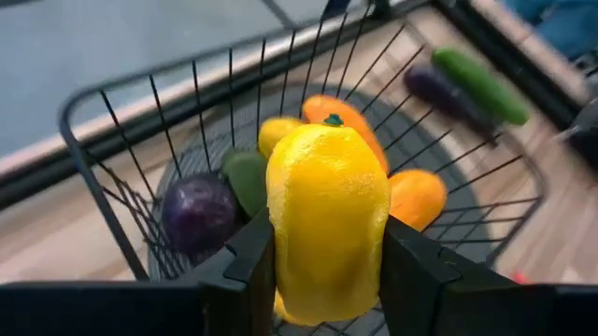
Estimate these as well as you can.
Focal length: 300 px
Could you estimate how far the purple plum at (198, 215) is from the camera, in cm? 22.6 centimeters
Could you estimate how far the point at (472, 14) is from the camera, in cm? 53.4 centimeters
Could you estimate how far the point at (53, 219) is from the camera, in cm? 24.8 centimeters
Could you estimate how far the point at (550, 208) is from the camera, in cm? 41.2 centimeters
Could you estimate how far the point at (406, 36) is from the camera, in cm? 47.5 centimeters
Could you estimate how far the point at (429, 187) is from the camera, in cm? 29.0 centimeters
